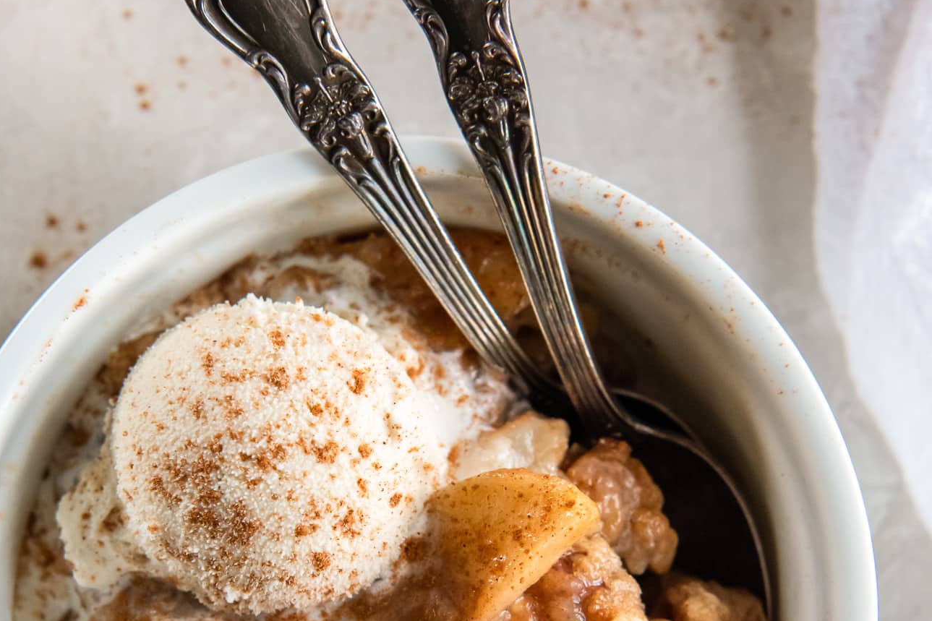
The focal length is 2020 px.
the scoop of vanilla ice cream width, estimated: 5.0 cm
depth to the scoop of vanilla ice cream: 25.7 cm
